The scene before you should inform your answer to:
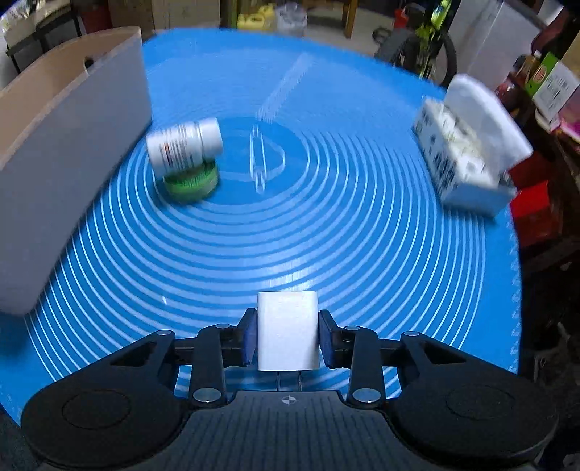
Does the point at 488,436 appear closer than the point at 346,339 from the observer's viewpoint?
Yes

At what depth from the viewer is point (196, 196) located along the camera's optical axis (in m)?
0.213

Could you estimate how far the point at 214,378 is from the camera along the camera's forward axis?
0.065 metres

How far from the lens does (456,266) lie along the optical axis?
21.7cm

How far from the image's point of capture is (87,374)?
54 mm

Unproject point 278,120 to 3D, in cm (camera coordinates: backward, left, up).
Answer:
(-27.1, 1.1, 14.9)

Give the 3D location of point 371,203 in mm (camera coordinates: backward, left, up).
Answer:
(-234, -74, 47)

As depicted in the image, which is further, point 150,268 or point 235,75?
point 235,75

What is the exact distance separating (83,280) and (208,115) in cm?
21.6

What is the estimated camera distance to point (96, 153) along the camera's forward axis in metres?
0.181

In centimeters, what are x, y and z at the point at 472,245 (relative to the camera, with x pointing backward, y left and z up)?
(-22.8, -18.5, 1.0)

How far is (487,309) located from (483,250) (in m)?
0.065

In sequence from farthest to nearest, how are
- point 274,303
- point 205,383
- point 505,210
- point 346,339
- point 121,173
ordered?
point 505,210 → point 121,173 → point 274,303 → point 346,339 → point 205,383

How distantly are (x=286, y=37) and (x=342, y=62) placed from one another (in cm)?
13.4

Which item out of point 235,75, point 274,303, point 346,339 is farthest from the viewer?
point 235,75

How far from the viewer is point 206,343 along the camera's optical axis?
0.276 ft

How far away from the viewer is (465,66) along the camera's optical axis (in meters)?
0.880

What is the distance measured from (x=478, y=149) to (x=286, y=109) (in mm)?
219

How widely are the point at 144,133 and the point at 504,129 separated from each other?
384 millimetres

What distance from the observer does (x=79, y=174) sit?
0.557 ft

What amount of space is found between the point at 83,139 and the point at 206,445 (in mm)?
231

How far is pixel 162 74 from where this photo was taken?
30.9 centimetres

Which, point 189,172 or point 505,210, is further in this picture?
point 505,210
